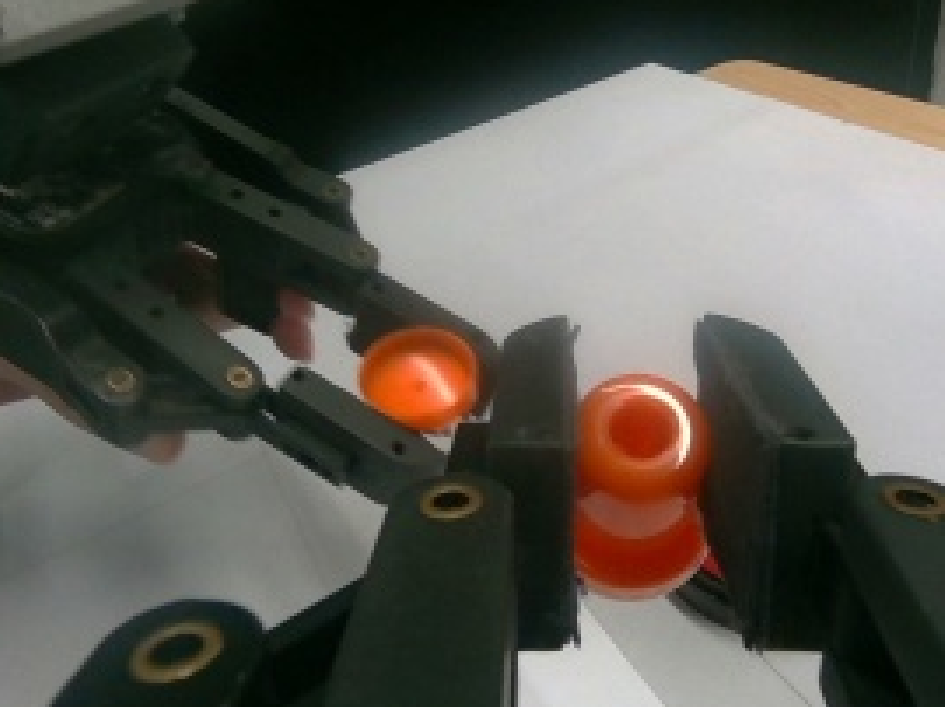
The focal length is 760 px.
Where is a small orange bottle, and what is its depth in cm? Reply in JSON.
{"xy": [645, 432], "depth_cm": 9.4}
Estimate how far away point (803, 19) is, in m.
1.177
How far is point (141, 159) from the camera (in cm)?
17.2
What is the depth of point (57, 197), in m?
0.159
